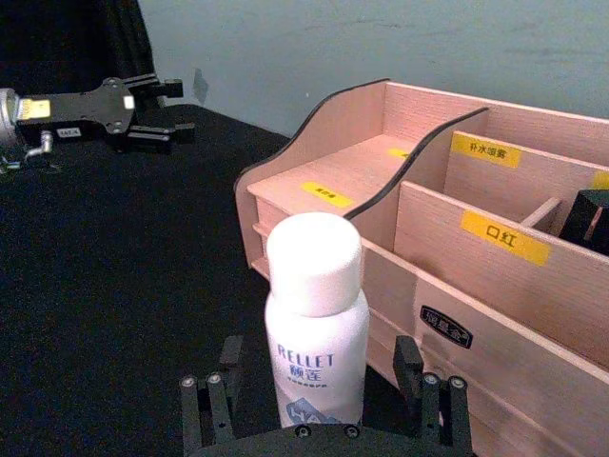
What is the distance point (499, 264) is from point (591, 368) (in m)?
0.08

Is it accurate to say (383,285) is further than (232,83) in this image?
No

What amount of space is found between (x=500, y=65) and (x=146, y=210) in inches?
16.49

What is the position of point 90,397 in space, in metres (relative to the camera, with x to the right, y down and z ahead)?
(-0.143, 0.114, 0.250)

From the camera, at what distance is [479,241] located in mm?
227

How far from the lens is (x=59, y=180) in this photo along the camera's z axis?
54.5cm

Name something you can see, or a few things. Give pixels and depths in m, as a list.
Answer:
- cleanser (316,315): 0.139 m
- cap (314,251): 0.134 m

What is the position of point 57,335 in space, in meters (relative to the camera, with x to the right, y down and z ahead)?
(-0.196, 0.086, 0.297)

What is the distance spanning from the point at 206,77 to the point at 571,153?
69.7 centimetres

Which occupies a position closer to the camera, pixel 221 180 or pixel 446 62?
pixel 446 62

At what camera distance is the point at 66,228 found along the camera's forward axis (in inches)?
17.02

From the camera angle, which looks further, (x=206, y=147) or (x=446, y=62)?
(x=206, y=147)

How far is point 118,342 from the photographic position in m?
0.29

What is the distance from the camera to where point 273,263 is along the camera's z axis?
0.14 meters

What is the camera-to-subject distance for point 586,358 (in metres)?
0.20

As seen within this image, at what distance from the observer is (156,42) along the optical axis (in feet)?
2.89

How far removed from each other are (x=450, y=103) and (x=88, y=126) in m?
0.33

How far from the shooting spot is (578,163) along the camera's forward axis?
22.2 centimetres
